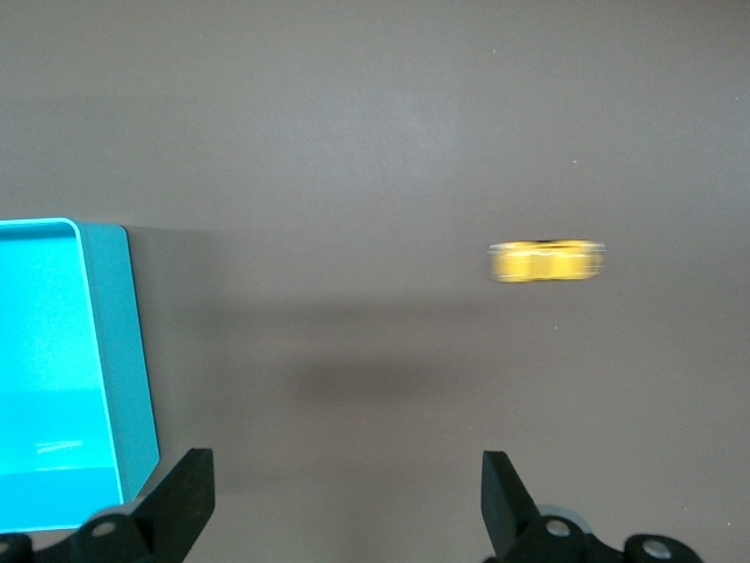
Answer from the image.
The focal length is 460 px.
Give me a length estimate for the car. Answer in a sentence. It's about 13.6 cm long.
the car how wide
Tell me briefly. Probably around 4.7 cm.
